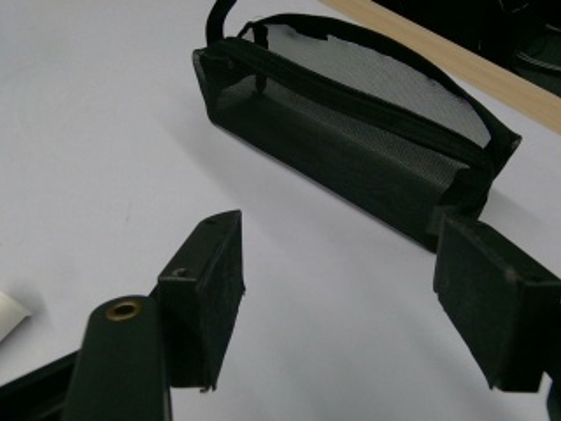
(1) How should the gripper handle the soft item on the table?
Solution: Grip it gently across its narrow width
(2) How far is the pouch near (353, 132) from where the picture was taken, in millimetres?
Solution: 251 mm
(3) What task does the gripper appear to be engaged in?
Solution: Possibly reaching to grasp the case
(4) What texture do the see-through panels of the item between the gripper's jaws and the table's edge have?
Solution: A fine mesh
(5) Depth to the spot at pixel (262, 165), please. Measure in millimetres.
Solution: 270 mm
